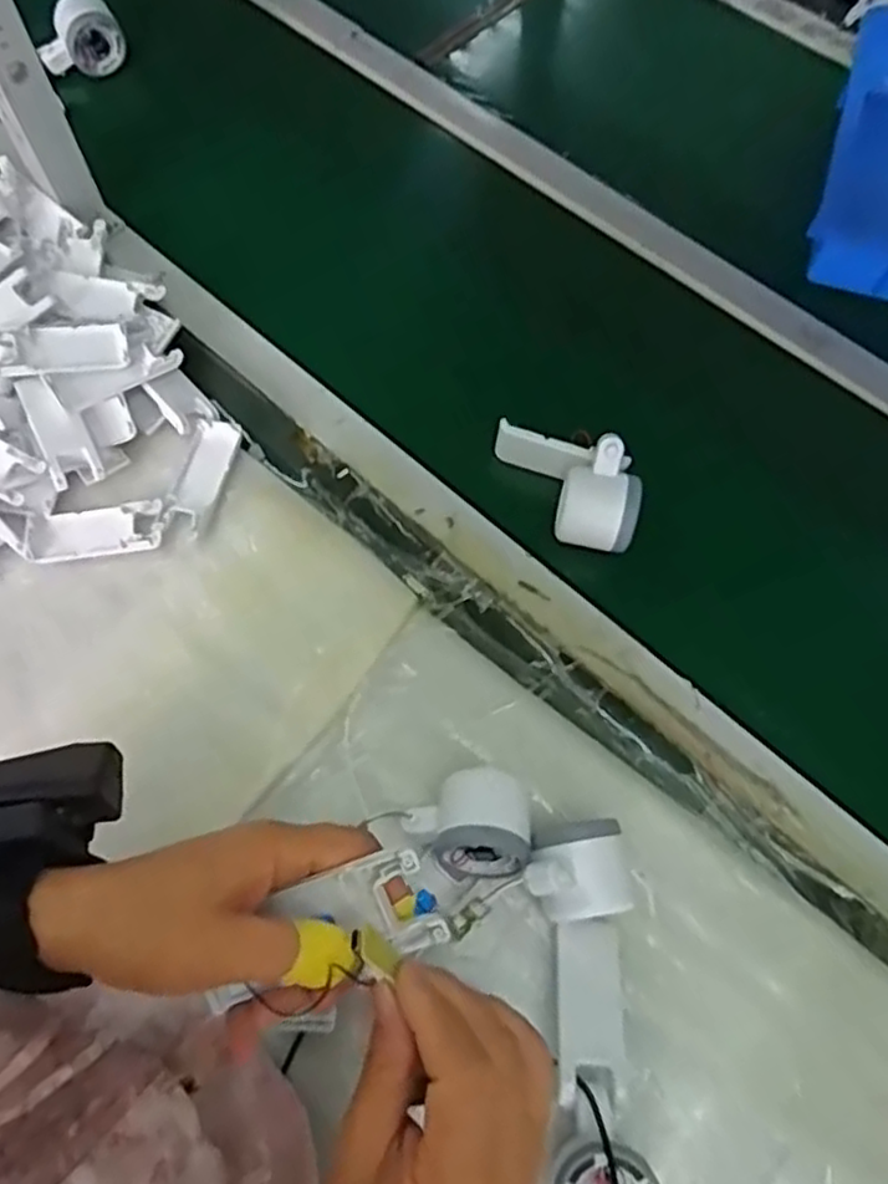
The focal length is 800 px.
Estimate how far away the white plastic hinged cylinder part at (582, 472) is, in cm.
60.8
